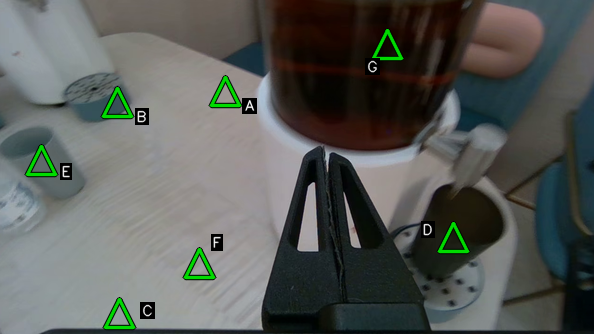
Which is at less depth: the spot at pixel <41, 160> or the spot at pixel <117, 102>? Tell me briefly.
The spot at pixel <41, 160>, it seems.
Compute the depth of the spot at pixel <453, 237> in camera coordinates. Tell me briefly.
Maybe 11.9 in.
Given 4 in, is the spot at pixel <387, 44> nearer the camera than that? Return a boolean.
False
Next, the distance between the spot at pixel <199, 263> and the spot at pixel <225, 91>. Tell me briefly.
About 17.6 in, straight-line.
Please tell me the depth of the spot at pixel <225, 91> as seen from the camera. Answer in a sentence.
It's 29.7 in away.
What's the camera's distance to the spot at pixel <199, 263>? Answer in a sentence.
I'd say 17.7 in.
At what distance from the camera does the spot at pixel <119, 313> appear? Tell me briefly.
Roughly 15.8 in.
